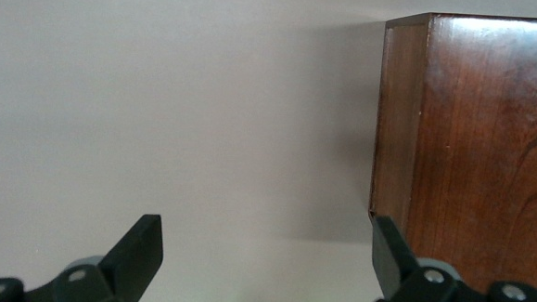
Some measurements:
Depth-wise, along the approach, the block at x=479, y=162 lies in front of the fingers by 25.5 cm.
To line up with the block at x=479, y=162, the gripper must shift right.
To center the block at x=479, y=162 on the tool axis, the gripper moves 23.3 cm to the right and 3.5 cm down.
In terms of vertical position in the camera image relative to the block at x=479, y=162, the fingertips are further down.
